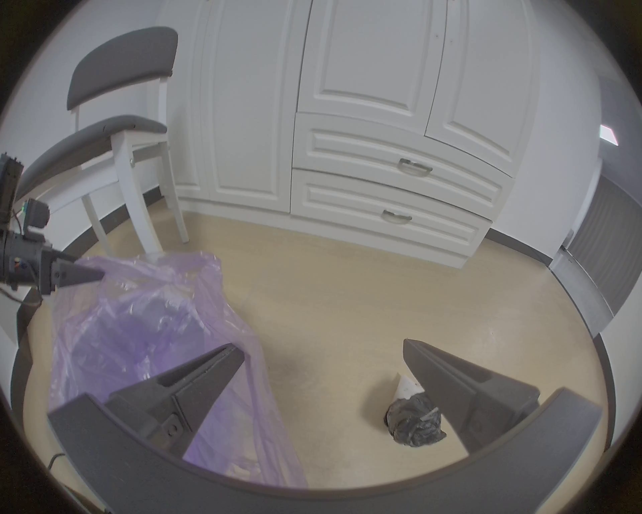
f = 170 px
What's the range from the camera to the surface at <206, 116>, in millimeters? Digits only. -> 466
camera distance: the surface at <455, 311> less than the surface at <327, 359>? -> no
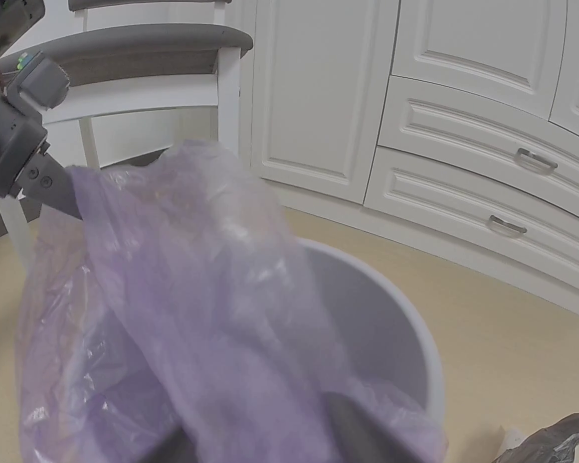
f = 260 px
What's the range from the camera to the surface at <484, 349>, in millimeters? Digits only. -> 422
camera distance: the surface at <275, 89> less than the surface at <429, 55>? -> no
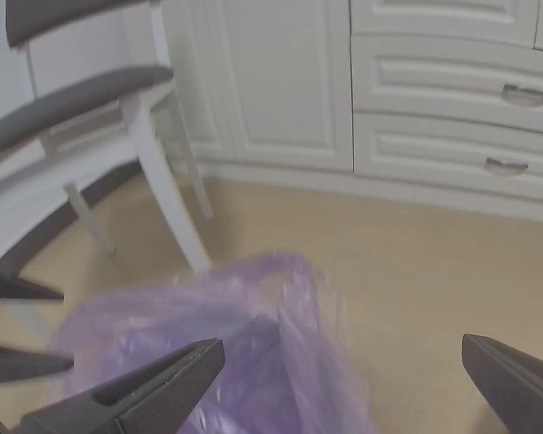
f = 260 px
What's the range from the camera to the surface at <130, 252>, in millimeters? Digits only. -> 743
